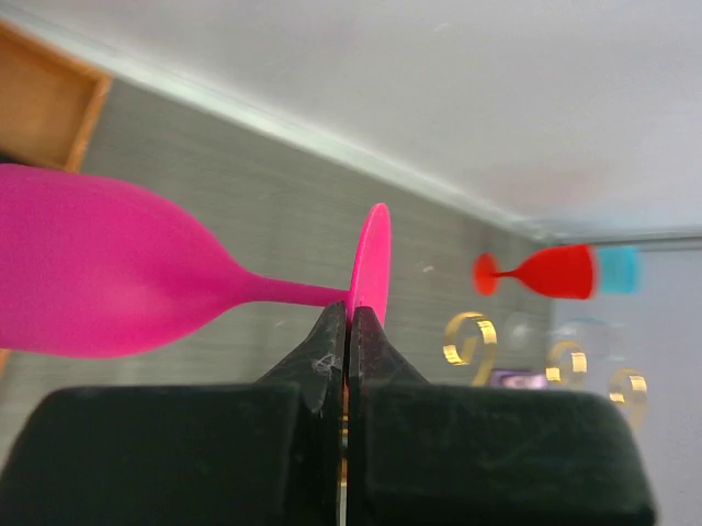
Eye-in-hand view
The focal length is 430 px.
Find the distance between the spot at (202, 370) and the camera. Approx. 43.7 centimeters.
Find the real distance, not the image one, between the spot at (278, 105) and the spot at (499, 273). Approx. 46.0 centimeters.
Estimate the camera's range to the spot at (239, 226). Approx. 46.5 centimeters.
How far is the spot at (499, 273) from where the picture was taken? Approx. 72.7 centimeters.
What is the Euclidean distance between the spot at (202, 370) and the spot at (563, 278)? Approx. 48.7 centimeters.
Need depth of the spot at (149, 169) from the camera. Approx. 41.0 centimeters.
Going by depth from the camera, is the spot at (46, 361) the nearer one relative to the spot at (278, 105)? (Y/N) Y.
